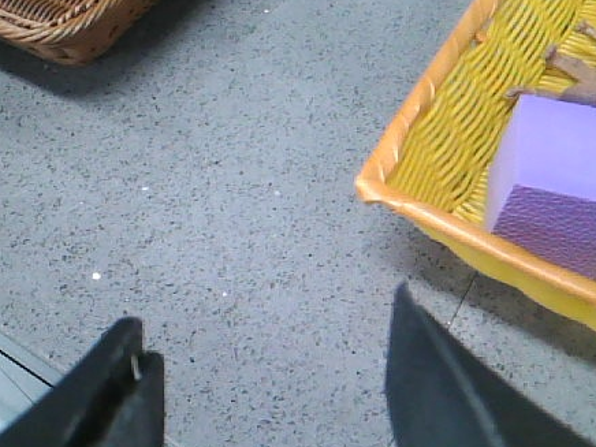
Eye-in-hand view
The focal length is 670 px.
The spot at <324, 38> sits 47 cm from the camera.
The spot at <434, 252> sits 37 cm from the camera.
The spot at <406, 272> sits 37 cm from the camera.
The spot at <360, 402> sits 33 cm from the camera.
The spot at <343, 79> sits 45 cm from the camera.
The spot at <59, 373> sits 34 cm from the camera.
